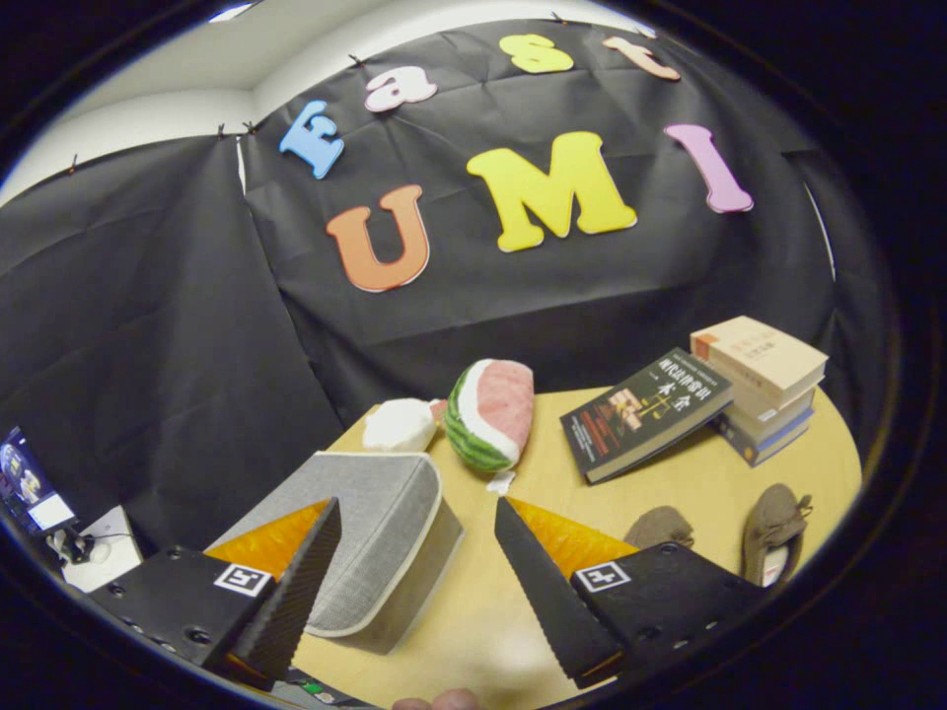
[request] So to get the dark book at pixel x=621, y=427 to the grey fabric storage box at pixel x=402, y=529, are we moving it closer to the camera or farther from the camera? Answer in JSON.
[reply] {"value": "closer"}
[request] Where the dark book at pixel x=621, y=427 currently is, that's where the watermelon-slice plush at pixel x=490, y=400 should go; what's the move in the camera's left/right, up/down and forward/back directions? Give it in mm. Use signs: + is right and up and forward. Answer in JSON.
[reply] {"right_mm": 196, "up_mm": -42, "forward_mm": -106}
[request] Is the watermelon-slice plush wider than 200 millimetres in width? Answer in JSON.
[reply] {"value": false}
